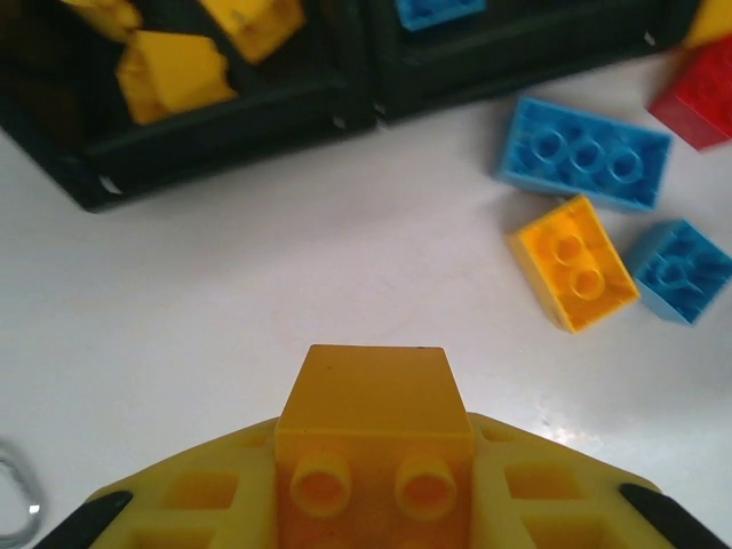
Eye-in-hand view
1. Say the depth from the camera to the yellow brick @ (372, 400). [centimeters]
7.8 centimeters
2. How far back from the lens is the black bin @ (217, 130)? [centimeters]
16.2 centimeters
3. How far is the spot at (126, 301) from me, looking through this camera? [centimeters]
20.4 centimeters
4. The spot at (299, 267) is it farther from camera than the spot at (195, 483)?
Yes
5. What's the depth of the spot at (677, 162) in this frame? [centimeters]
20.2 centimeters
